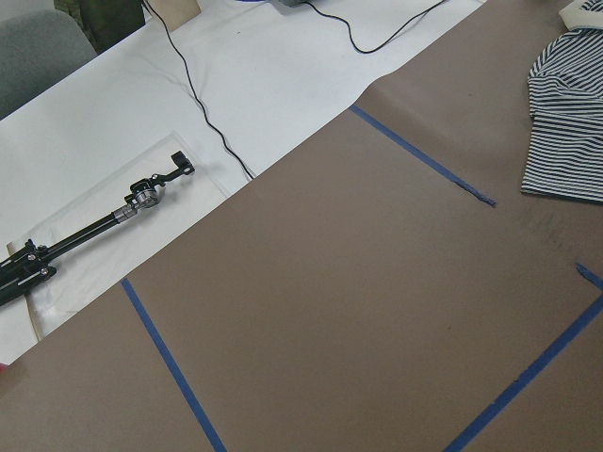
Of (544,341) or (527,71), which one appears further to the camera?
(527,71)

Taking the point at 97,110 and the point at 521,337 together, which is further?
the point at 97,110

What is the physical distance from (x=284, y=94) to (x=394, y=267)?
0.480m

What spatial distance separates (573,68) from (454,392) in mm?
465

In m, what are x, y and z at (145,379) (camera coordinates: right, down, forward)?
(-0.182, 0.175, 0.509)

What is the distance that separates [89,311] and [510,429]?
0.505 metres

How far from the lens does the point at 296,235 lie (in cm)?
56.0

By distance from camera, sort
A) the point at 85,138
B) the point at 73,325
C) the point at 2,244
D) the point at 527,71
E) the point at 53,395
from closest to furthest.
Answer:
the point at 53,395 < the point at 73,325 < the point at 527,71 < the point at 2,244 < the point at 85,138

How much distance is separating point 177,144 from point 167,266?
0.345m

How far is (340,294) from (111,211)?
0.496 metres

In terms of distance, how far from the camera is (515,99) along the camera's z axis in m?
0.589

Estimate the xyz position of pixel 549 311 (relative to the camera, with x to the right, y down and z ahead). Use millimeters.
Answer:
(253, 85, 447)

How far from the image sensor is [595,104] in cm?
55.2

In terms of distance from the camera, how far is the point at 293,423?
0.449 meters

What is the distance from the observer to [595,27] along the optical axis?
0.601 metres

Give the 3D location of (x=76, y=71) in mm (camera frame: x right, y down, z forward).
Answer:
(-539, -378, 1047)

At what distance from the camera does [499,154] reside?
55.1 cm

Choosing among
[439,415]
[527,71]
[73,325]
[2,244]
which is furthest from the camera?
[2,244]

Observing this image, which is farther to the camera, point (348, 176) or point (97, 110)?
point (97, 110)

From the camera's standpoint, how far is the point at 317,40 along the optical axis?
2.982ft

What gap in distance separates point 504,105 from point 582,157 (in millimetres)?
121

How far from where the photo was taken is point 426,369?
446 millimetres

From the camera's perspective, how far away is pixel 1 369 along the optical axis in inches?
21.95
